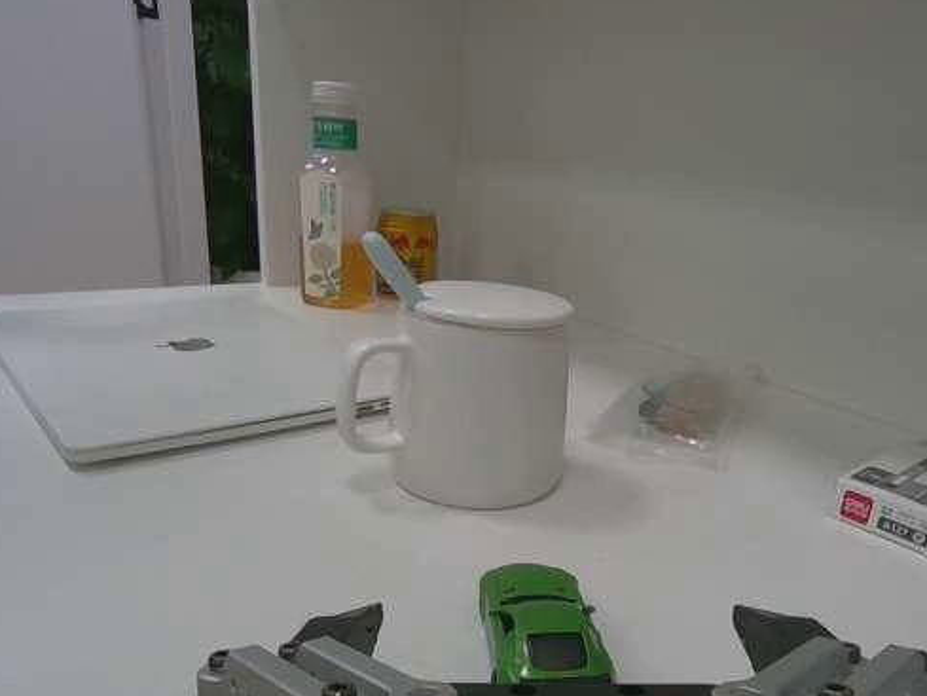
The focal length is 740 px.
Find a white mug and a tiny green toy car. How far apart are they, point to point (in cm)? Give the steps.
White mug: pixel (476, 433), depth ≈ 34.9 cm
Tiny green toy car: pixel (543, 638), depth ≈ 23.6 cm
Gap in the image plane ≈ 7.3 cm
Depth gap = 34.9 - 23.6 = 11.3 cm
Total distance = sqrt(gap in the image plane^2 + depth gap^2) = sqrt(7.3^2 + 11.3^2) = 13.5 cm
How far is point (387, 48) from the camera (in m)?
0.792
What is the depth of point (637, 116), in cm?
66.9
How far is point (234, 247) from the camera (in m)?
2.236
